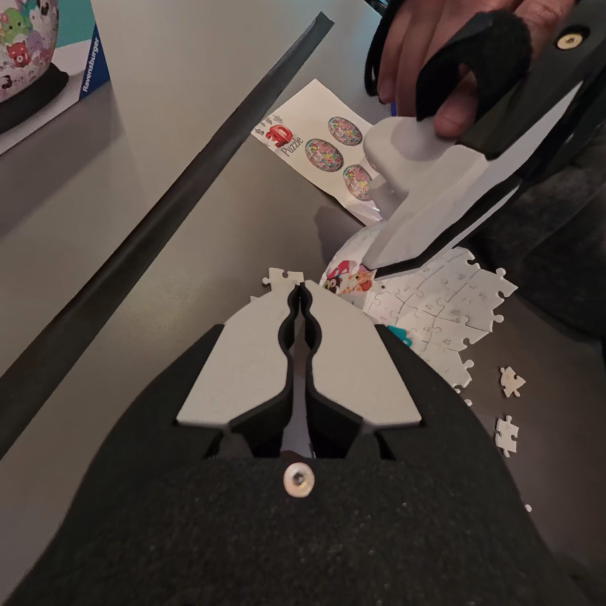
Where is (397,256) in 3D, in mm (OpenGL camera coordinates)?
(42, 20, -112)

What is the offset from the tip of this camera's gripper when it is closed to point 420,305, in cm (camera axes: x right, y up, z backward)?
(10.2, -1.2, -7.5)

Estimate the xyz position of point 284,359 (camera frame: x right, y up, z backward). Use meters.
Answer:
(-0.006, -0.018, -0.081)

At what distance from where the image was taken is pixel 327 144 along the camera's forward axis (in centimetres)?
29.0

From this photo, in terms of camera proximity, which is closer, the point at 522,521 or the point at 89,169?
the point at 522,521

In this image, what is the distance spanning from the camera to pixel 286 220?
0.778 feet

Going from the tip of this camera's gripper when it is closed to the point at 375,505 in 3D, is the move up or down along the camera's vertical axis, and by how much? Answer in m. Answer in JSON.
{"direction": "down", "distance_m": 0.046}

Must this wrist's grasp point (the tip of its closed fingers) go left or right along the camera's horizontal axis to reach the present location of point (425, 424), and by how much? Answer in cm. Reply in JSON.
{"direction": "right", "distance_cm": 3.2}

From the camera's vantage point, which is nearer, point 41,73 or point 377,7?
point 41,73

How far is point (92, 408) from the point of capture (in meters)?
0.145

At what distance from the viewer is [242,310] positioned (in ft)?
0.339

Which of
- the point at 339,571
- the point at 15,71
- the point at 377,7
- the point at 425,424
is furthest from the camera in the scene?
the point at 377,7

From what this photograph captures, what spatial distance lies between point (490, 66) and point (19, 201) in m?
0.255

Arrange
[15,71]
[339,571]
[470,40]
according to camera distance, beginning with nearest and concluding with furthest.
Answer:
[339,571] → [470,40] → [15,71]

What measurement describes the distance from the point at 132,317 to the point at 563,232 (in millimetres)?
426

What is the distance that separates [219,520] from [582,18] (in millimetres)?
164

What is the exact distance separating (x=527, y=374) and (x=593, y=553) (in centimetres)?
17.6

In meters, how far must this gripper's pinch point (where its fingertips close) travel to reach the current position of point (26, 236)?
0.174

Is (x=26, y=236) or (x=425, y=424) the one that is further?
(x=26, y=236)

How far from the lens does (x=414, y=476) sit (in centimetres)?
4.9

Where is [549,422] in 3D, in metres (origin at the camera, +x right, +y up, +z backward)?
(0.281, -0.136, -0.290)

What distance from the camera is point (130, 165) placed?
0.197 m

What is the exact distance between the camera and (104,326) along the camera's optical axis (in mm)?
159

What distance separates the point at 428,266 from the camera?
20.8cm

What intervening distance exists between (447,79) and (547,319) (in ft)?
1.304

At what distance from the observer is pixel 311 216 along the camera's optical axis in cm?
25.1

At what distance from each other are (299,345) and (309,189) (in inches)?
6.34
